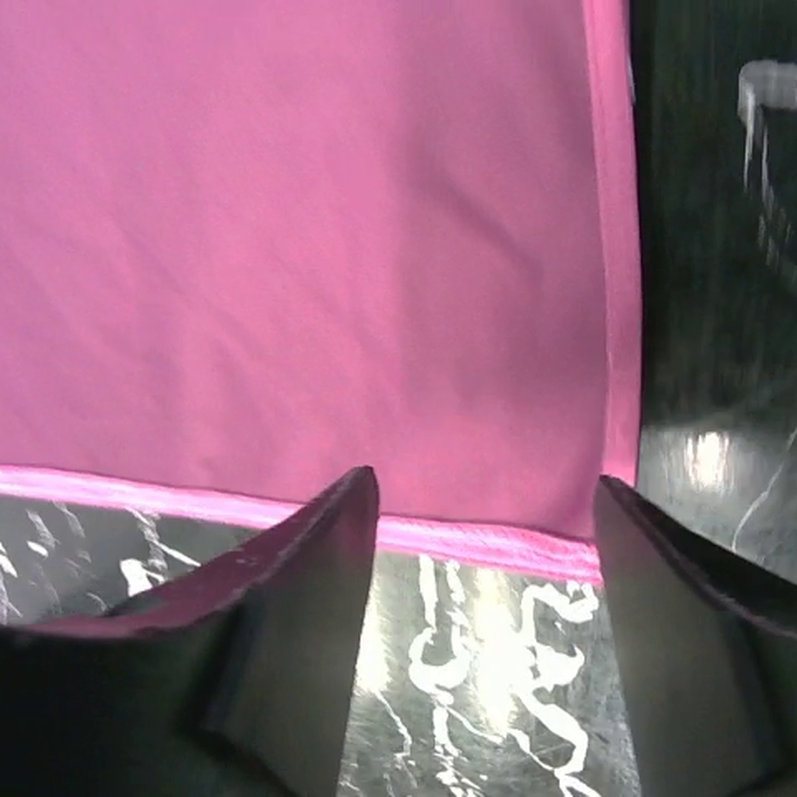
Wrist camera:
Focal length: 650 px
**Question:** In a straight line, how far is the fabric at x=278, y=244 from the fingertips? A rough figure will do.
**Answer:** Looks like 8 centimeters.

